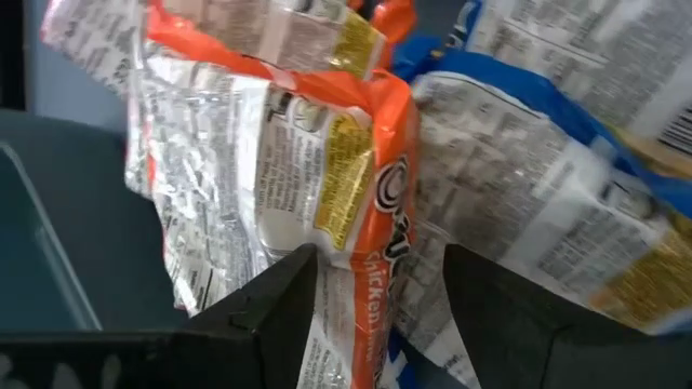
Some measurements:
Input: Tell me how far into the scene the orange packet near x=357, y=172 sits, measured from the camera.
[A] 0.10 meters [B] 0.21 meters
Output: [A]
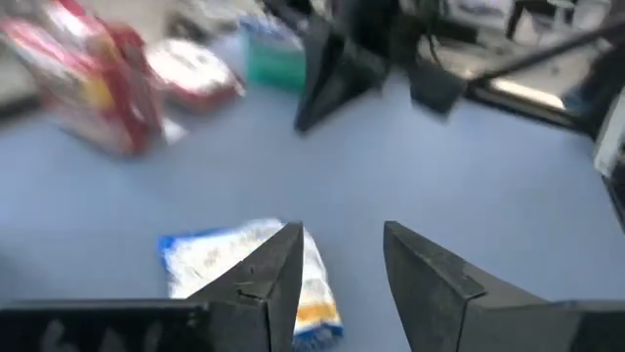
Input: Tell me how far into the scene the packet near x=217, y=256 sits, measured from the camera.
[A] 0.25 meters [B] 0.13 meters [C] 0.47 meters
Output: [A]
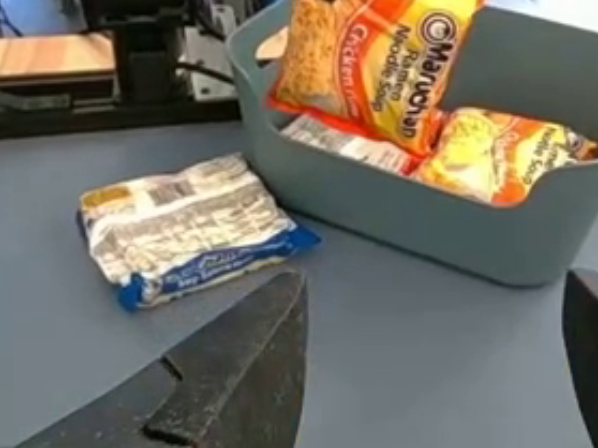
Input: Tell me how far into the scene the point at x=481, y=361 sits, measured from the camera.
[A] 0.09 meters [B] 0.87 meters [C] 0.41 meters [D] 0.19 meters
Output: [C]
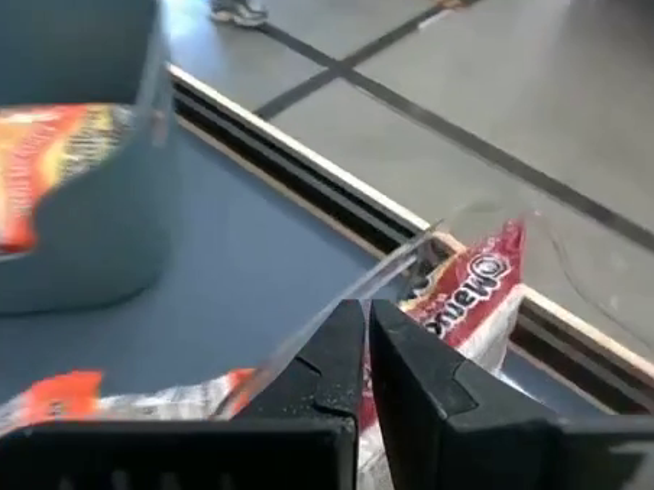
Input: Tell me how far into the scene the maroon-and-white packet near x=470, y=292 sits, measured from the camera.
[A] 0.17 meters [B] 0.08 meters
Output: [A]
